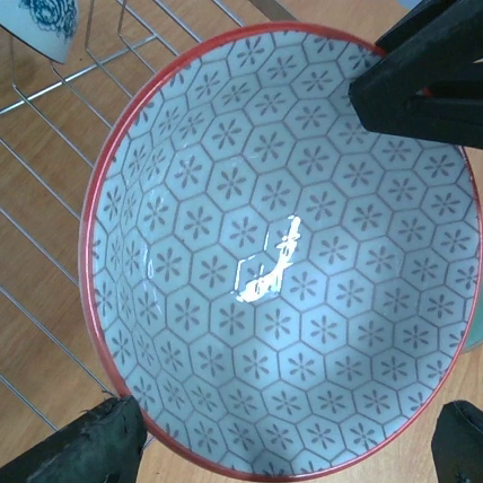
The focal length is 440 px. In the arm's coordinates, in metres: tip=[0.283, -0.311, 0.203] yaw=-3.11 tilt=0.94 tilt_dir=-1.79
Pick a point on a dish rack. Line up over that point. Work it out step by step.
Dish rack: at (132, 36)
Where the gripper would land: (246, 435)
Gap right in the image: about -0.079 m
Gap up in the image: about 0.322 m
Image right, in the arm's axes = (cos(yaw), sin(yaw)) = (cos(-3.11), sin(-3.11)) = (-1.000, -0.032)
Image up, in the arm's axes = (-sin(yaw), cos(yaw)) = (0.032, -1.000)
Move = gap right * image right + gap up * image up = -0.079 * (-1.000, -0.032) + 0.322 * (0.032, -1.000) = (0.089, -0.319) m
New position = tip + move = (0.283, -0.311) + (0.089, -0.319) = (0.372, -0.630) m
Distance to move = sqrt(0.089^2 + (-0.319)^2) = 0.331 m
Already lined up (within 0.02 m)? 0.331 >= 0.02, so no
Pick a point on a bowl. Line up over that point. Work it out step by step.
Bowl: at (280, 256)
Where the gripper would land: (246, 435)
Gap right in the image: about 0.007 m
Gap up in the image: about 0.055 m
Image right, in the arm's axes = (cos(yaw), sin(yaw)) = (cos(-3.11), sin(-3.11)) = (-1.000, -0.032)
Image up, in the arm's axes = (-sin(yaw), cos(yaw)) = (0.032, -1.000)
Move = gap right * image right + gap up * image up = 0.007 * (-1.000, -0.032) + 0.055 * (0.032, -1.000) = (-0.005, -0.055) m
New position = tip + move = (0.283, -0.311) + (-0.005, -0.055) = (0.278, -0.366) m
Distance to move = sqrt((-0.005)^2 + (-0.055)^2) = 0.055 m
Already lined up (within 0.02 m)? 0.055 >= 0.02, so no
